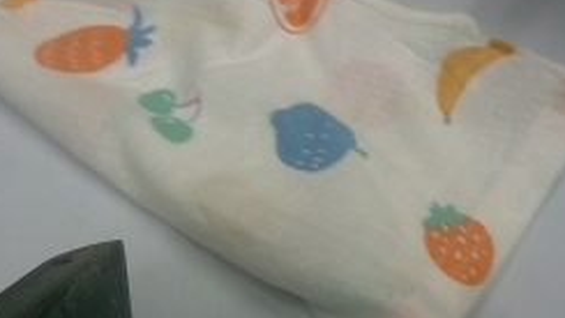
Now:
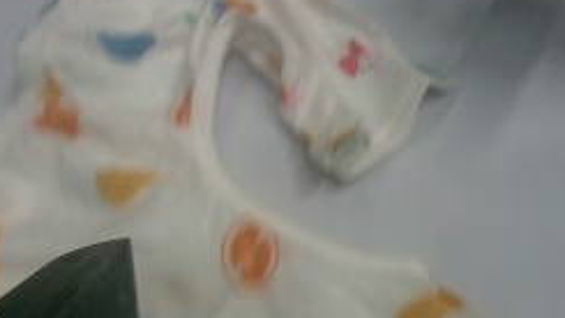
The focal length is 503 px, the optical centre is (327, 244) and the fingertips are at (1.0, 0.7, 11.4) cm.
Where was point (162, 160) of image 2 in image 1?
out of view
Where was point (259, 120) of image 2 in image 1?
out of view
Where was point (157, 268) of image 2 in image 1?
out of view
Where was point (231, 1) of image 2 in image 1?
out of view
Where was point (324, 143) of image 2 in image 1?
out of view
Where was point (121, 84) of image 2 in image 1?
out of view
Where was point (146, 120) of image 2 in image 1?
out of view
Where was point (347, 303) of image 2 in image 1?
[394, 46]
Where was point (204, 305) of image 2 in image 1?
[249, 34]
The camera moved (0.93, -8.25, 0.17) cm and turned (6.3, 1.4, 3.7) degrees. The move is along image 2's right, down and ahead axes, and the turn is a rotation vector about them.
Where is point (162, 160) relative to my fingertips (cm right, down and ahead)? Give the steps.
Same point in image 1: out of view, so can't triangulate
Depth ≈ 23.7 cm
Right of the camera = (x − centre x) × depth ÷ focal length = (162 − 327) × 23.7 ÷ 503 = -7.8 cm
Down from the camera = (y − centre y) × depth ÷ focal length = (160 − 244) × 23.7 ÷ 503 = -4.0 cm
From the fingertips = (right, down, depth) − fingertips = (-7.8, -4.0, 23.7) − (1.0, 0.7, 11.4) = (-8.8, -4.7, 12.3) cm
Between the fingers? no
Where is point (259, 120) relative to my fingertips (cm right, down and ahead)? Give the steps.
Same point in image 1: out of view, so can't triangulate
Depth ≈ 26.0 cm
Right of the camera = (x − centre x) × depth ÷ focal length = (259 − 327) × 26.0 ÷ 503 = -3.5 cm
Down from the camera = (y − centre y) × depth ÷ focal length = (120 − 244) × 26.0 ÷ 503 = -6.4 cm
From the fingertips = (right, down, depth) − fingertips = (-3.5, -6.4, 26.0) − (1.0, 0.7, 11.4) = (-4.5, -7.1, 14.6) cm
Between the fingers? no
